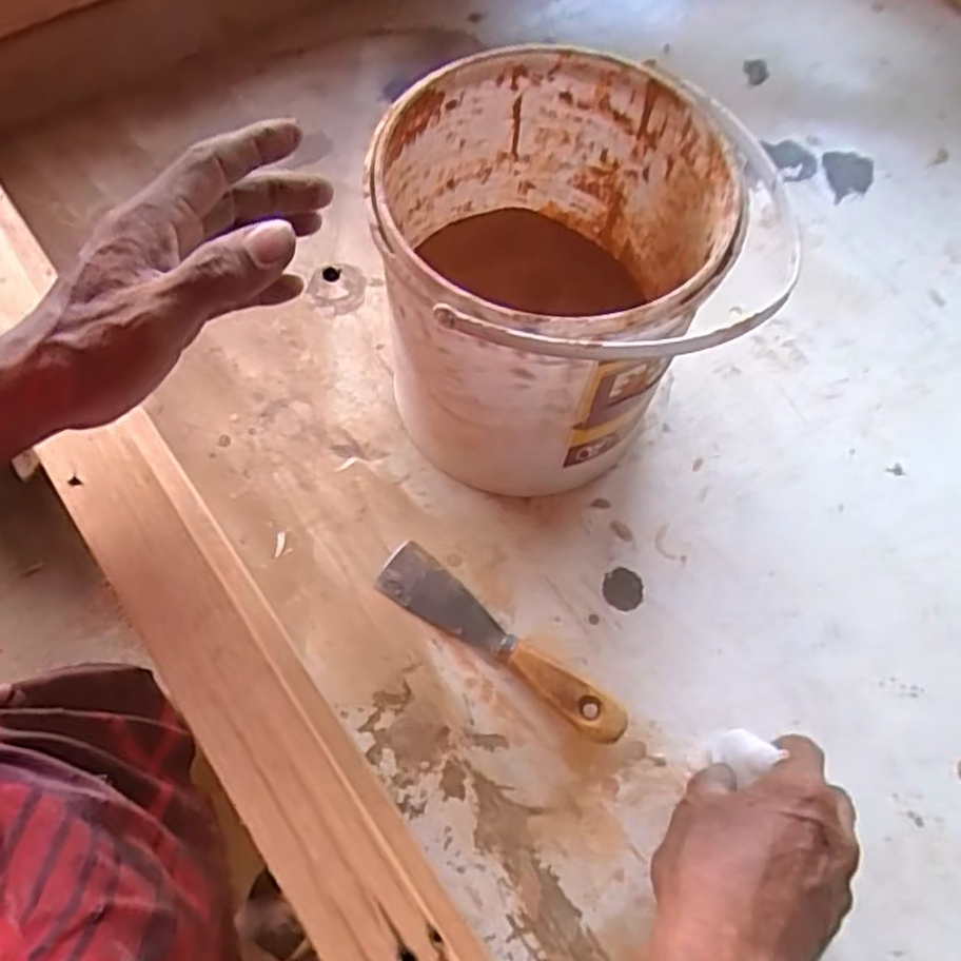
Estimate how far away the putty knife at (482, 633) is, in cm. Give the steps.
Opposite edges: (388, 560), (615, 741)
Physical span parallel to the image plane ~ 17.3 cm
Span in the image = sqrt((615 - 388)**2 + (741 - 560)**2) = 290 px
Focal length ~ 770 px
Depth = focal length * physical span / span in the image = 770 * 17.3 / 290 = 45.9 cm
